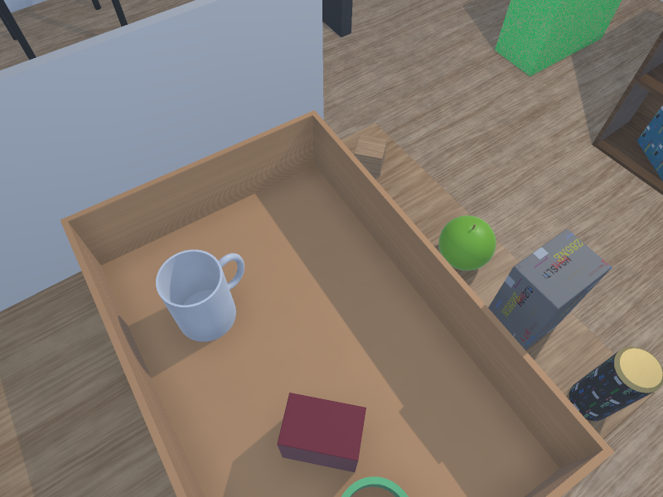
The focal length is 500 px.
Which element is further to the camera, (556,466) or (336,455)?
(556,466)

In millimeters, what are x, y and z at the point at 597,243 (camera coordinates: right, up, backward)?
(875, 15, -1657)

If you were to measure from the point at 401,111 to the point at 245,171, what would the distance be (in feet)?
4.357

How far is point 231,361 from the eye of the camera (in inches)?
27.28

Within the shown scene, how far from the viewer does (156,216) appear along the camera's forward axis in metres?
0.761

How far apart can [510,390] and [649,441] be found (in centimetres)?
97.3

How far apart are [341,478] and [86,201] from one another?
0.670 metres

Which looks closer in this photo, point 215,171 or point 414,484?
point 414,484

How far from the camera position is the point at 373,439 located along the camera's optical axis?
2.096 feet

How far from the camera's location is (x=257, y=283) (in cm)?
75.8

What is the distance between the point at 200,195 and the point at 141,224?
0.099 metres

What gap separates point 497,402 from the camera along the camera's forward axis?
2.180ft

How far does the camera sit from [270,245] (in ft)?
2.608

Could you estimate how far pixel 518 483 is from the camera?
24.11 inches

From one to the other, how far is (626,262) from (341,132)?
107.7 cm

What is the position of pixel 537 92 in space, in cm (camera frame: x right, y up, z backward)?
(84.0, 63.7, -205.1)

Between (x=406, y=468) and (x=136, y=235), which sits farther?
(x=136, y=235)

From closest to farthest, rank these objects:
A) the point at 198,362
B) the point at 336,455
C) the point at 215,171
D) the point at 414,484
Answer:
the point at 336,455
the point at 414,484
the point at 198,362
the point at 215,171

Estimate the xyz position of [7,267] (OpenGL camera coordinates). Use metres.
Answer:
(-0.599, -0.034, -0.929)

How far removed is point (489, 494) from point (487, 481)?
1.5 centimetres

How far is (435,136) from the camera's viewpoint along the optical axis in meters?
1.916

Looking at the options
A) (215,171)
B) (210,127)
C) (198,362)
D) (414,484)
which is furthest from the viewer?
(210,127)

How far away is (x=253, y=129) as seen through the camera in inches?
41.25
